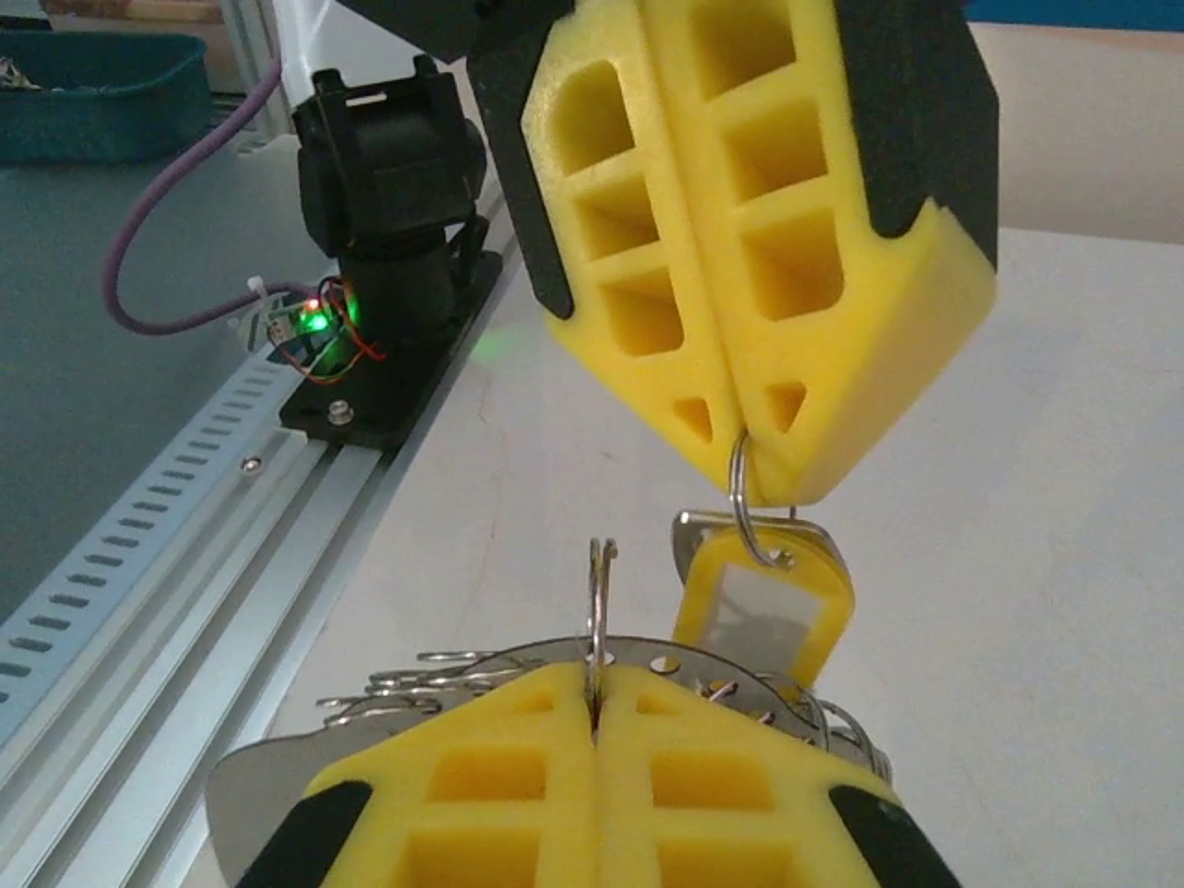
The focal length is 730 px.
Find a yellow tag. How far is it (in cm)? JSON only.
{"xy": [766, 618], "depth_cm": 10.1}
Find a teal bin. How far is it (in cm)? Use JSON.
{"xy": [121, 97], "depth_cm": 58.0}
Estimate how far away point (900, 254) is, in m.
0.071
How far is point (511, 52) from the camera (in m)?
0.089
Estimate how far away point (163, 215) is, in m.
0.569
